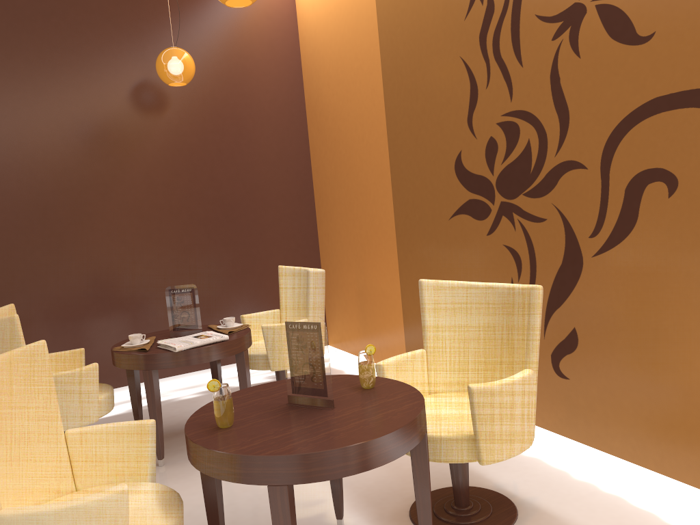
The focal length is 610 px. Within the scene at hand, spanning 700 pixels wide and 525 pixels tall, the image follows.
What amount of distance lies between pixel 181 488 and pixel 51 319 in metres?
2.28

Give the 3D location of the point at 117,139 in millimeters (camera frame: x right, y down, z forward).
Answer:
(-1934, -1022, 5051)

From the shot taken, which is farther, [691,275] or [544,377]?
[544,377]

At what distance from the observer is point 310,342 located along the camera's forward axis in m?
2.22

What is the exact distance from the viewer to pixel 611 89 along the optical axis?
268 centimetres

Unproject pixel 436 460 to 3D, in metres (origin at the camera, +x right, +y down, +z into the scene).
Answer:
(0.35, 0.80, 2.44)

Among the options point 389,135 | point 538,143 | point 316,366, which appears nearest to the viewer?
point 316,366

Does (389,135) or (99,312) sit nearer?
(389,135)

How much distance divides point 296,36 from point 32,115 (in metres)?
2.43

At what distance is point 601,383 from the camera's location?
2.93 meters

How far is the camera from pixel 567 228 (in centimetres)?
301

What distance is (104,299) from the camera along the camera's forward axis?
5020 mm

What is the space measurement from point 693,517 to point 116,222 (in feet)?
14.6

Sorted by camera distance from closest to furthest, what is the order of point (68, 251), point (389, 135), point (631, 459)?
point (631, 459) → point (389, 135) → point (68, 251)

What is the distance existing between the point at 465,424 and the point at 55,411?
158cm

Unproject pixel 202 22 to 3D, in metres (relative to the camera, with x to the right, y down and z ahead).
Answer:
(-1.31, -2.13, 5.36)

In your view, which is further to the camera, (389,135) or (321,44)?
(321,44)

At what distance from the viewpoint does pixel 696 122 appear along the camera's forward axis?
2351 millimetres

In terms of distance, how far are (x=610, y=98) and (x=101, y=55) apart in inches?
159

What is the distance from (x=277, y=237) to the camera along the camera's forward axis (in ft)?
18.8

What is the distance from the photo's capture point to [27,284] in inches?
186

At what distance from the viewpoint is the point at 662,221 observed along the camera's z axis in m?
2.53

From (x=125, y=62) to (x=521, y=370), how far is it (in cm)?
416
